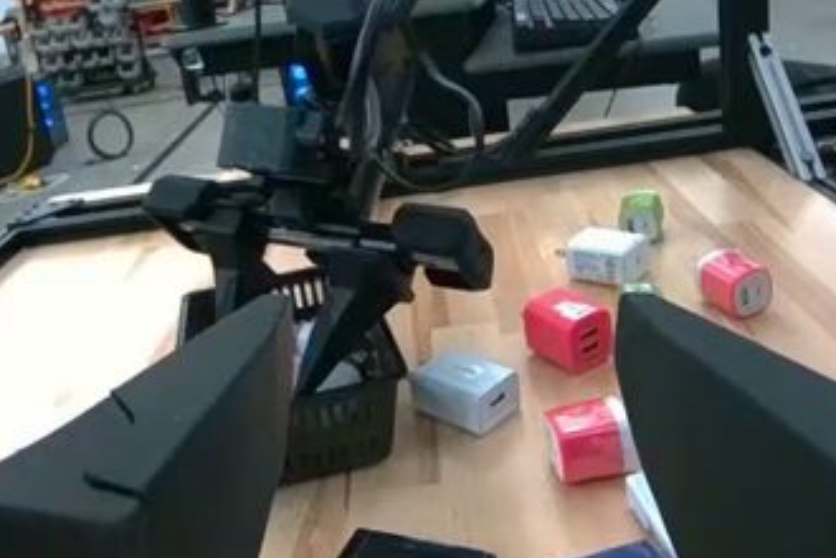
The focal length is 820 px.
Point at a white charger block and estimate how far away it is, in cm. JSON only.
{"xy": [464, 386], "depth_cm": 42.0}
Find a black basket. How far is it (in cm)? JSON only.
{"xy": [340, 422], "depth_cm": 39.2}
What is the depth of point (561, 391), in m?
0.441
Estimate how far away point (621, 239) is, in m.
0.549
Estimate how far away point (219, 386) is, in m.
0.076
